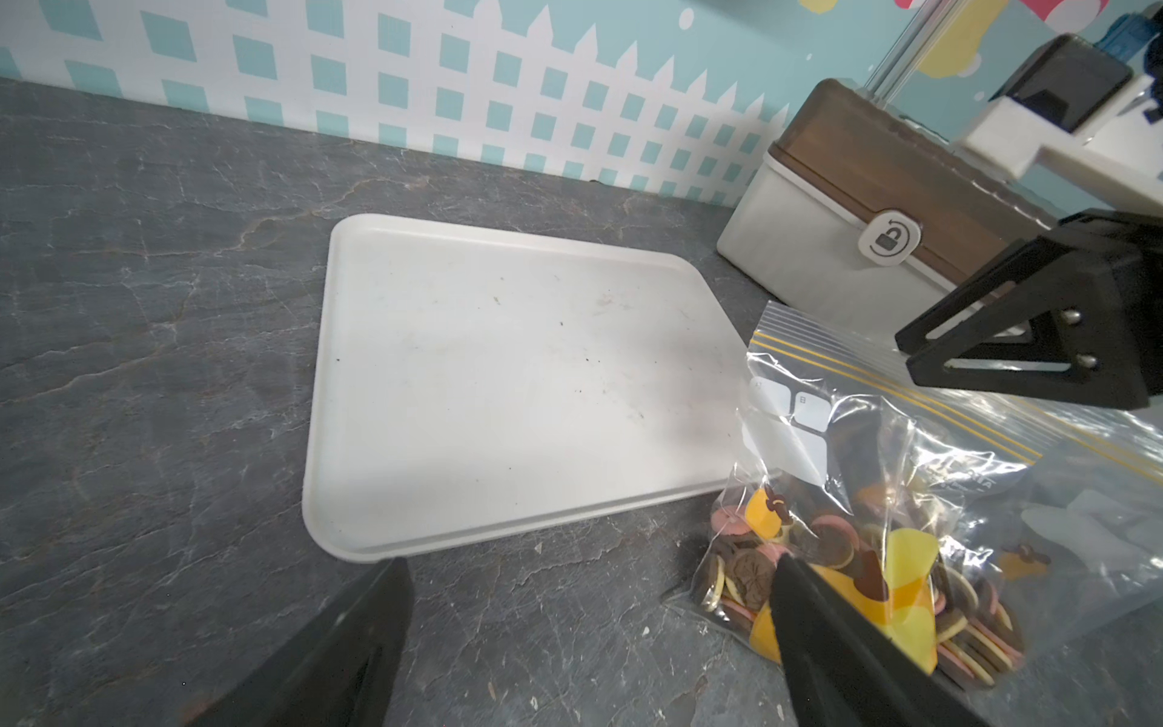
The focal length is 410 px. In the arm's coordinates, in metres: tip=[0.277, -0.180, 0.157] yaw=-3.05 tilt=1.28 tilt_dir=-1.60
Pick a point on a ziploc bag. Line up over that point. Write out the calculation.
Ziploc bag: pixel (971, 508)
Going straight down, the gripper lands at: (474, 687)
Offset right in the image ≈ 0.293 m
Offset up in the image ≈ 0.090 m
Image right, in the arm's axes = (cos(yaw), sin(yaw)) = (cos(-3.05), sin(-3.05)) = (-0.996, -0.091)
Image up, in the arm's axes = (-sin(yaw), cos(yaw)) = (0.091, -0.996)
Move = offset right * image right + offset up * image up = 0.293 * (-0.996, -0.091) + 0.090 * (0.091, -0.996) = (-0.284, -0.116) m
New position = tip + move = (0.277, -0.180) + (-0.284, -0.116) = (-0.007, -0.296) m
Length of the move = sqrt((-0.284)^2 + (-0.116)^2) = 0.307 m
Lined up to begin with (within 0.02 m)? 0.307 >= 0.02, so no
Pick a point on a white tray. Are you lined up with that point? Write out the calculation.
White tray: pixel (530, 369)
Going straight down, the gripper lands at: (474, 687)
Offset right in the image ≈ 0.007 m
Offset up in the image ≈ 0.186 m
Image right, in the arm's axes = (cos(yaw), sin(yaw)) = (cos(-3.05), sin(-3.05)) = (-0.996, -0.091)
Image up, in the arm's axes = (-sin(yaw), cos(yaw)) = (0.091, -0.996)
Move = offset right * image right + offset up * image up = 0.007 * (-0.996, -0.091) + 0.186 * (0.091, -0.996) = (0.010, -0.186) m
New position = tip + move = (0.277, -0.180) + (0.010, -0.186) = (0.287, -0.366) m
Length of the move = sqrt(0.010^2 + (-0.186)^2) = 0.186 m
Lined up (within 0.02 m)? 0.186 >= 0.02, so no
